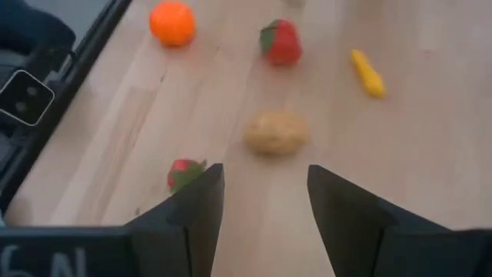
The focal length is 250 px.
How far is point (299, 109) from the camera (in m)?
0.26
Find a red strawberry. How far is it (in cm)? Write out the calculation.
Pixel: (279, 41)
Opposite edges: (273, 21), (286, 64)
Span in pixels = sqrt((286 - 273)^2 + (64 - 21)^2) = 45 px
Actual span ≈ 4.7 cm
Depth = focal length * actual span / span in pixels = 250 * 4.7 / 45 = 26.1 cm
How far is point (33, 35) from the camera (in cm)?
26.1
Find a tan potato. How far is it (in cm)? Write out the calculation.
Pixel: (277, 130)
Opposite edges: (245, 132), (308, 132)
Span in pixels = 308 - 245 = 63 px
Actual span ≈ 5.6 cm
Depth = focal length * actual span / span in pixels = 250 * 5.6 / 63 = 22.2 cm
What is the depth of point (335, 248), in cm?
8.3
